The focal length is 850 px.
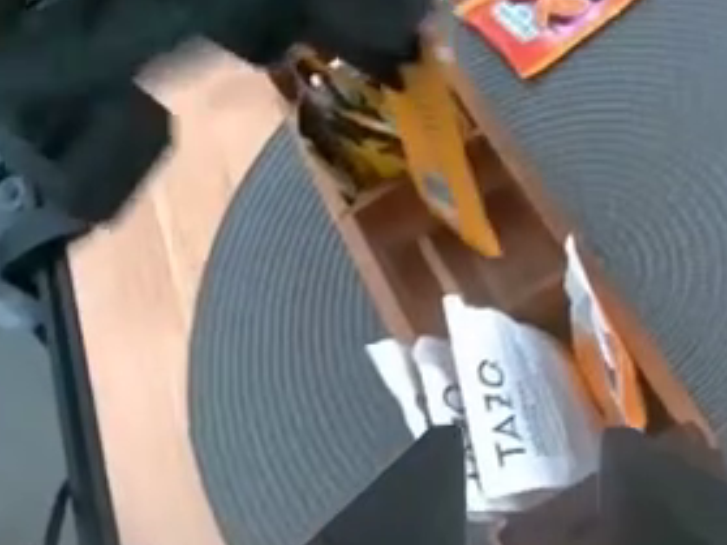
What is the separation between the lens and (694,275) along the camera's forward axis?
328mm

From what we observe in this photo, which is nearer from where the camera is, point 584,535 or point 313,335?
point 584,535

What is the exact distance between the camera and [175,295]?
1.437 feet

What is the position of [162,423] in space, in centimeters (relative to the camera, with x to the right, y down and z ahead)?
(-9.2, 7.1, 40.3)

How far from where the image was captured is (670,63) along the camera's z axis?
0.380 metres

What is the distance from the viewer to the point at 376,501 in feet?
0.259

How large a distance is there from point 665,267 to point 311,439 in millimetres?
167

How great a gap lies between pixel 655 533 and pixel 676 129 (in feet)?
1.040

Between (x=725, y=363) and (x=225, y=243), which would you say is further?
(x=225, y=243)

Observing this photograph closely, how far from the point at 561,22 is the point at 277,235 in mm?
175

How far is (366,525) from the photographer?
0.241 feet

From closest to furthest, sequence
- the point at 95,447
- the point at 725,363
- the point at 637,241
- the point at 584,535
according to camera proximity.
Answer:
the point at 584,535, the point at 725,363, the point at 637,241, the point at 95,447

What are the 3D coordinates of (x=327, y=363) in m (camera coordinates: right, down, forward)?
(-0.015, 0.041, 0.381)

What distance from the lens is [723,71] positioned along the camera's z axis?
0.366 meters

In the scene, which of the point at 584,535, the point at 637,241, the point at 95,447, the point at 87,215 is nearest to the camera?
the point at 87,215

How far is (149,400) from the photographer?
414 mm

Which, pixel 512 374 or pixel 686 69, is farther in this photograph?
pixel 686 69

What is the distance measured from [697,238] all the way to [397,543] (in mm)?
300

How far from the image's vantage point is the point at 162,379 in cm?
41.6

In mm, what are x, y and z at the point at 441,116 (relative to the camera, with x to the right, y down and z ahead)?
(27, -51, 280)

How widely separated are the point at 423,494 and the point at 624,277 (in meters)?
0.280

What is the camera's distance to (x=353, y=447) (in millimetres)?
357

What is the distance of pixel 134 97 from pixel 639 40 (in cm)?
27.6
